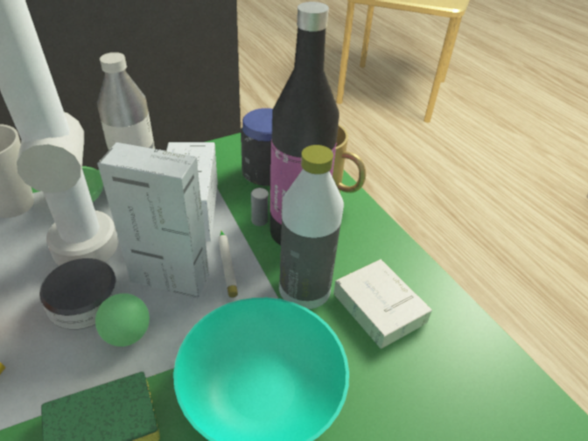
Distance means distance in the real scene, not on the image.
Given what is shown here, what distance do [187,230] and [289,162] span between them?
140mm

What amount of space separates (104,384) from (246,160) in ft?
1.226

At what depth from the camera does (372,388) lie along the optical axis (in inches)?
20.49

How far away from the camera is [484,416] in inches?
19.91

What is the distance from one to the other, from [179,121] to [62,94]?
0.254 metres

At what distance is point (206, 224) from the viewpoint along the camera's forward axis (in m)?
0.640

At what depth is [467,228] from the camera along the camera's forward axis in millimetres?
1636

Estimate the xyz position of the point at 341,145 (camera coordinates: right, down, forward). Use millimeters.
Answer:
(63, -100, 670)

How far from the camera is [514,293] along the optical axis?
1447 mm

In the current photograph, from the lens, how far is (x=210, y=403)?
0.486 m

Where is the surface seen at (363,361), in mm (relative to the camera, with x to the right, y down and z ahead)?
(75, 153, 542)

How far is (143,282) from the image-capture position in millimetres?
598

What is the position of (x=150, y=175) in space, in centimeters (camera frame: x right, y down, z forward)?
(-14.0, -4.4, 47.5)

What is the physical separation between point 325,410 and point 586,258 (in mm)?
1386

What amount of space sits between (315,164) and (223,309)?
187 millimetres

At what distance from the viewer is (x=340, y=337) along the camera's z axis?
1.849 feet

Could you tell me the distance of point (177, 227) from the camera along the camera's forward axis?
51.6 centimetres
